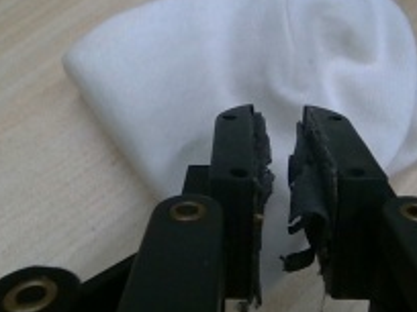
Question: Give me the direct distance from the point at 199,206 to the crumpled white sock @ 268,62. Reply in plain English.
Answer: Around 0.052 metres.

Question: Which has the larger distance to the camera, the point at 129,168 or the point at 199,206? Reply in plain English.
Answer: The point at 129,168 is farther.

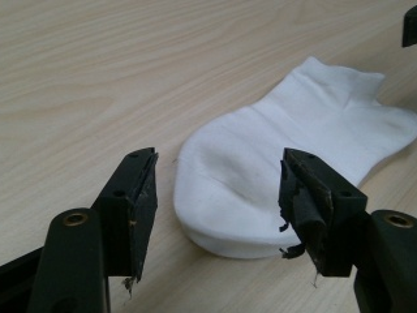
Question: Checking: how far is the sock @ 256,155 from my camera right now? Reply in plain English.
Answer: Roughly 0.150 metres from the viewpoint.

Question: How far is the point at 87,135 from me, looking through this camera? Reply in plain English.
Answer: Depth: 0.156 metres.

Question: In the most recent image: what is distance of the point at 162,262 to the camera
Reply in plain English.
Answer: Close to 0.126 metres.

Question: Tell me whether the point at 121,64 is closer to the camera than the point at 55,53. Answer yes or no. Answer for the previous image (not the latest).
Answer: yes

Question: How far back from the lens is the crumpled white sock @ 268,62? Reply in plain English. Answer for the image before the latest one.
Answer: 0.107 metres.

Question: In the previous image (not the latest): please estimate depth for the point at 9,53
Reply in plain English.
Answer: Depth: 0.142 metres.

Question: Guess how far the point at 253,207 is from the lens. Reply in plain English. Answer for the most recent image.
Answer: I'd estimate 0.133 metres.

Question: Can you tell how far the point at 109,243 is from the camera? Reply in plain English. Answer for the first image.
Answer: It's 0.118 metres away.

